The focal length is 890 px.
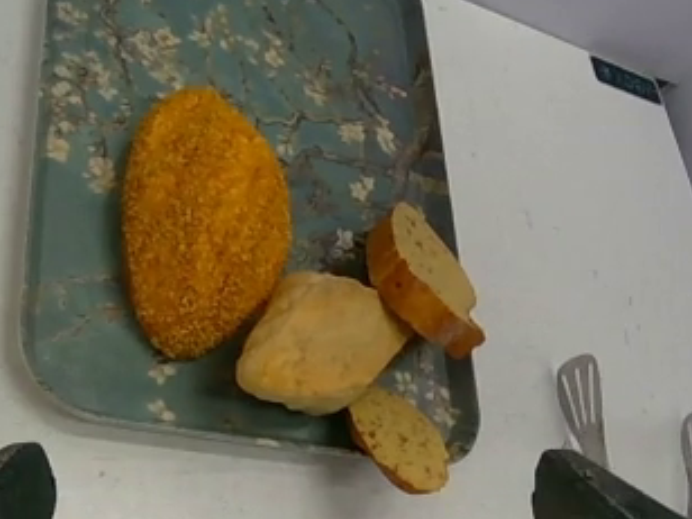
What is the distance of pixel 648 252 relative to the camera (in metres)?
0.846

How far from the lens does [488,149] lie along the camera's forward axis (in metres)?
0.772

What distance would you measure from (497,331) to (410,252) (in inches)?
5.70

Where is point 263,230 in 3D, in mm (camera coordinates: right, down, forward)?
(-46, -15, 500)

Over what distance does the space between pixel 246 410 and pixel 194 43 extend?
0.261m

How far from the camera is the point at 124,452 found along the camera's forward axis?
458mm

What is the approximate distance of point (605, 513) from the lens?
0.110 meters

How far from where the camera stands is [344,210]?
24.71 inches

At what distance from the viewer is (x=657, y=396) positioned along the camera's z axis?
29.71 inches

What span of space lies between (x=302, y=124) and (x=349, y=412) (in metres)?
0.223

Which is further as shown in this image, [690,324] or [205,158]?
[690,324]

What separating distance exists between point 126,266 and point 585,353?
39.5 cm

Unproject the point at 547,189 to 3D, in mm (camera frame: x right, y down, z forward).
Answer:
(177, -60, 796)

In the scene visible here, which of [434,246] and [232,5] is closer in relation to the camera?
[434,246]

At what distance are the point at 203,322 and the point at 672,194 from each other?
61.3 centimetres

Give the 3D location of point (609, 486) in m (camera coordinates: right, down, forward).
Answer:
(0.036, 0.031, 0.118)

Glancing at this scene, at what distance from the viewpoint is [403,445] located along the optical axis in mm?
503

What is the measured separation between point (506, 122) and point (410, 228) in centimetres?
25.3

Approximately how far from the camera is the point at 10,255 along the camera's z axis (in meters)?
0.471

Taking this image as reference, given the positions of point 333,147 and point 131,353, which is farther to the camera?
point 333,147

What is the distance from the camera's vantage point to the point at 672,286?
846 millimetres

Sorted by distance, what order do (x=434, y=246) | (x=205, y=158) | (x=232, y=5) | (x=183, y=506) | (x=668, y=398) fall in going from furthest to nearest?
(x=668, y=398)
(x=232, y=5)
(x=434, y=246)
(x=205, y=158)
(x=183, y=506)

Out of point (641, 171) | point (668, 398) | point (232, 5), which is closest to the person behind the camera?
point (232, 5)
